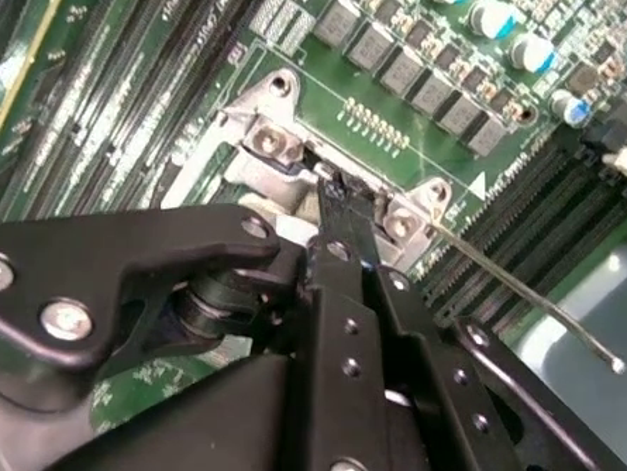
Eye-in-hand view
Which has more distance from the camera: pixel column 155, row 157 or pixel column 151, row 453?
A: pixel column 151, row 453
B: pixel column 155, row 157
B: pixel column 155, row 157
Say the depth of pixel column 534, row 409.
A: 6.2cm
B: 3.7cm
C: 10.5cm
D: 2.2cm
C: 10.5cm
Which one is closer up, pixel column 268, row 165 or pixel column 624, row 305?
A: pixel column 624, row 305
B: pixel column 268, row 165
B: pixel column 268, row 165
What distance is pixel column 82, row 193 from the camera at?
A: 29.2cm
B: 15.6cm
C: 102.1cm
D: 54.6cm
B: 15.6cm
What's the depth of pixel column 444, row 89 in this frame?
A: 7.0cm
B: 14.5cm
B: 14.5cm
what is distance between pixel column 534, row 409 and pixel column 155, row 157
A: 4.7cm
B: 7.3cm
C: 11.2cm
C: 11.2cm
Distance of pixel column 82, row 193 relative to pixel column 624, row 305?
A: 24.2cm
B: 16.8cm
B: 16.8cm
